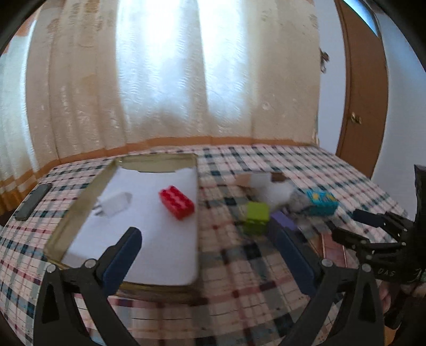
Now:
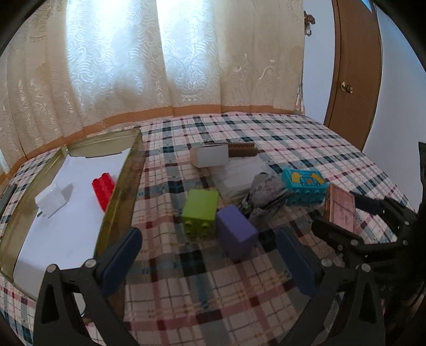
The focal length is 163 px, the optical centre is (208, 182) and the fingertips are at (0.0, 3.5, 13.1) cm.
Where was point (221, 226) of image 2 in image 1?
[273, 224]
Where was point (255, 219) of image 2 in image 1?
[292, 221]
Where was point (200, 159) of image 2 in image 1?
[252, 181]
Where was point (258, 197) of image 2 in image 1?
[294, 206]
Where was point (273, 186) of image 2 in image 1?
[303, 200]
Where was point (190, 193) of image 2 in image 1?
[249, 203]
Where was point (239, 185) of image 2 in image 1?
[279, 199]
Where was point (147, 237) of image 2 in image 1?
[215, 235]
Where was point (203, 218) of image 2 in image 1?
[261, 219]
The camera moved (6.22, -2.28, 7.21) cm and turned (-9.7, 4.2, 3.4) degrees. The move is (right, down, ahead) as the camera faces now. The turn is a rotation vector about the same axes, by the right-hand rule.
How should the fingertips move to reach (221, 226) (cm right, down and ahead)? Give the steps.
In image 1: (273, 224)
Lens distortion: too large to triangulate
Depth ~ 14.0 cm
Right of the camera = (x - centre x) * depth / focal length = (221 - 208) * 14.0 / 163 = 1.1 cm
Down from the camera = (y - centre y) * depth / focal length = (226 - 182) * 14.0 / 163 = 3.8 cm
Offset = (right, down, depth) - fingertips = (1.1, 3.8, 14.0) - (0.0, 3.5, 13.1) = (1.1, 0.3, 0.9) cm
Between the fingers? maybe
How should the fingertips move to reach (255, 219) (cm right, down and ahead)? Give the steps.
In image 1: (292, 221)
Lens distortion: too large to triangulate
Depth ~ 15.0 cm
Right of the camera ~ 4.6 cm
Down from the camera ~ 3.7 cm
Offset = (right, down, depth) - fingertips = (4.6, 3.7, 15.0) - (0.0, 3.5, 13.1) = (4.6, 0.2, 1.9) cm
Between the fingers? no
